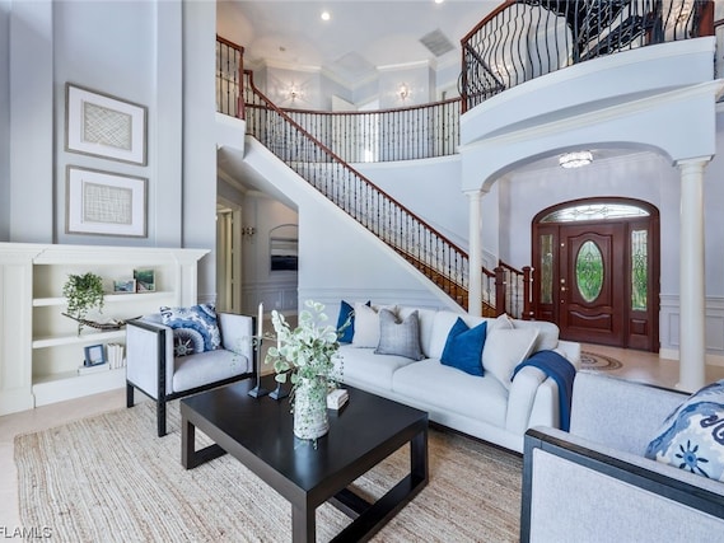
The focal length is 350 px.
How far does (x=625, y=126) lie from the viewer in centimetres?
327

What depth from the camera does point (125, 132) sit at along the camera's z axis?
12.3 ft

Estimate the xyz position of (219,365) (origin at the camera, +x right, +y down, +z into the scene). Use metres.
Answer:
(-1.14, 0.76, 2.89)

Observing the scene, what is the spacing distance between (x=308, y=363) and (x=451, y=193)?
5074 millimetres

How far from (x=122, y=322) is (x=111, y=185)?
4.58 ft

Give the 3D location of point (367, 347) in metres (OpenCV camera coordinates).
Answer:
(0.05, 0.69, 3.19)

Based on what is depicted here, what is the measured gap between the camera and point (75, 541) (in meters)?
1.61

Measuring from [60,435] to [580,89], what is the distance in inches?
199

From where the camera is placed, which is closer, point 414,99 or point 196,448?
point 196,448

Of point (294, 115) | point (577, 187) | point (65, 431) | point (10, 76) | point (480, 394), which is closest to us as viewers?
point (480, 394)

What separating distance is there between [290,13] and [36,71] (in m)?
4.28

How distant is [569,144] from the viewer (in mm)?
3566

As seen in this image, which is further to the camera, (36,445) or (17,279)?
(17,279)

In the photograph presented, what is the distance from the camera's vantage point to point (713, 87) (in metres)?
2.82

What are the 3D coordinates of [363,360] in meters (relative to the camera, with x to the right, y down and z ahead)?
(0.02, 0.73, 2.90)

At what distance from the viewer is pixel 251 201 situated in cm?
734

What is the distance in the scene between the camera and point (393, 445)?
5.50ft

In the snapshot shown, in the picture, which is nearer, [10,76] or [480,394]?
[480,394]

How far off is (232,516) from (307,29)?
7.47 m

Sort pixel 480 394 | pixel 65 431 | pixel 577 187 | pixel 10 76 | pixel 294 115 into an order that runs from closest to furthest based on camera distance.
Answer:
pixel 480 394, pixel 65 431, pixel 10 76, pixel 577 187, pixel 294 115

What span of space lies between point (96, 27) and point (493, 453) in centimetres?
513

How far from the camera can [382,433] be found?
170 cm

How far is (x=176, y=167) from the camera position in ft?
13.4
